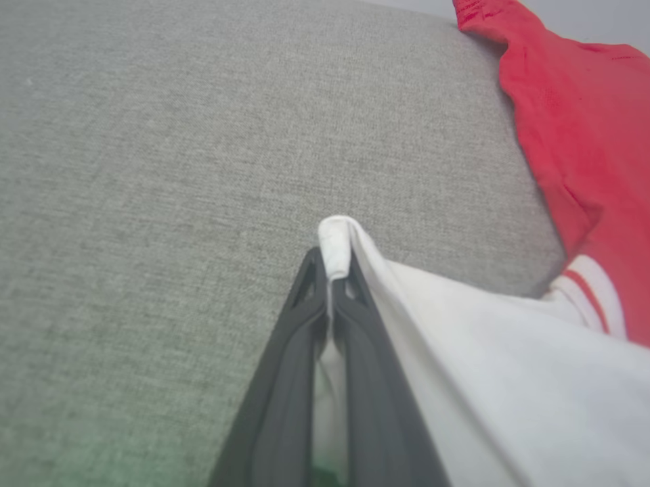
**Is the spot at pixel column 187, row 329 further back in the scene than the spot at pixel column 191, row 149?**
nope

**How far into the scene is the spot at pixel column 525, row 116, counting from the camera? Use a full sentence.**
The z-distance from the camera to the spot at pixel column 525, row 116 is 156 millimetres.

**Camera distance of the spot at pixel column 87, row 203? Use a full sentence.**
Relative to the camera, the spot at pixel column 87, row 203 sits at a depth of 110 millimetres.

**How far does the camera sit from the spot at pixel column 382, row 187? Use a full sentence.**
The estimated depth of the spot at pixel column 382, row 187 from the camera is 125 millimetres.

**The spot at pixel column 180, row 453 is how far from the camera? Use a full sentence.**
The camera is separated from the spot at pixel column 180, row 453 by 78 millimetres.

**Please estimate how far the spot at pixel column 87, row 203 lies from the spot at pixel column 525, row 116. Use a full sentence.**
A straight line from the spot at pixel column 87, row 203 to the spot at pixel column 525, row 116 would be 191 millimetres long.

**How far is the spot at pixel column 180, row 453 from the spot at pixel column 187, row 329? Use a full sentence.**
The distance of the spot at pixel column 180, row 453 from the spot at pixel column 187, row 329 is about 29 millimetres.

